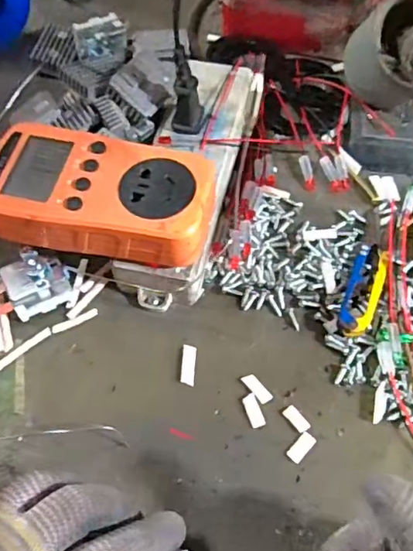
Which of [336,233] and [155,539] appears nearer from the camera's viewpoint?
[155,539]

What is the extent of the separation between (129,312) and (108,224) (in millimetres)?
67

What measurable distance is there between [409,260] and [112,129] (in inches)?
8.25

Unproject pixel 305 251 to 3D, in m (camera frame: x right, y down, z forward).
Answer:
(0.065, -0.016, 0.350)

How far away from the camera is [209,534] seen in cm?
26.2

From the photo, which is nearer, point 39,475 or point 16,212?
point 39,475

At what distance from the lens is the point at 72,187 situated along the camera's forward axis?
0.292m

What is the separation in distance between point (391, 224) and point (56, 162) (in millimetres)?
217

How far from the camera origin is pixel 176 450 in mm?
283

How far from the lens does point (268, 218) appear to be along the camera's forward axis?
0.360 meters

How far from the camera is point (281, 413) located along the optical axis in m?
0.296

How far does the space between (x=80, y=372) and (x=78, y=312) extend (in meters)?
0.040

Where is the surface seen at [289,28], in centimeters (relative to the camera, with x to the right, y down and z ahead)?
(6.5, -19.3, 43.2)

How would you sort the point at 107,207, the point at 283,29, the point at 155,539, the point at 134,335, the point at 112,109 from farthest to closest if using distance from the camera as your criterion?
the point at 283,29, the point at 112,109, the point at 134,335, the point at 107,207, the point at 155,539

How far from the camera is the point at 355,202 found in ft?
1.220

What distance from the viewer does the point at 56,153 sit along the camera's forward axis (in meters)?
0.307

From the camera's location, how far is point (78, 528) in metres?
0.214

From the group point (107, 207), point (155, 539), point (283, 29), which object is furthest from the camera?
point (283, 29)

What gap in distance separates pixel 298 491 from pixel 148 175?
0.190 metres

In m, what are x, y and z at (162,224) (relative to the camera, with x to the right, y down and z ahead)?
(-0.023, -0.026, 0.279)

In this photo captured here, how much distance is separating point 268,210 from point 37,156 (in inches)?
5.97

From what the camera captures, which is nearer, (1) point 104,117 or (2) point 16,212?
(2) point 16,212

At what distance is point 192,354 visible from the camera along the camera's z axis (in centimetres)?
31.2
